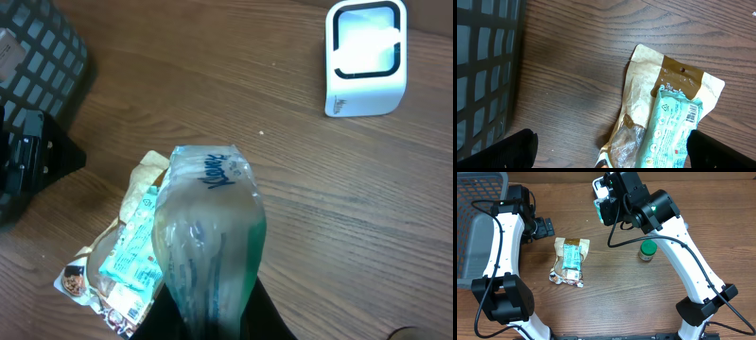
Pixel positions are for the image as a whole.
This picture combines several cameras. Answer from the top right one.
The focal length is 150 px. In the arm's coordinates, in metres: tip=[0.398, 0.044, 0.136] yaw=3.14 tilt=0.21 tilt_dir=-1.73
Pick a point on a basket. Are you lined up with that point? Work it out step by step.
Basket: pixel (485, 70)
Going straight down, the gripper lands at: (603, 83)
Error right in the image ≈ -0.106 m
Error up in the image ≈ 0.035 m
Image right, in the arm's axes = (cos(yaw), sin(yaw)) = (cos(3.14), sin(3.14)) = (-1.000, 0.002)
Image up, in the arm's axes = (-sin(yaw), cos(yaw)) = (-0.002, -1.000)
Move = error right · image right + error up · image up = -0.106 · (-1.000, 0.002) + 0.035 · (-0.002, -1.000) = (0.106, -0.035) m
Target = tip + move = (0.398, 0.044) + (0.106, -0.035) = (0.504, 0.009) m
Length of the move = √(0.106² + (-0.035)²) = 0.112 m
Lined up (within 0.02 m)? 0.112 ≥ 0.02, so no
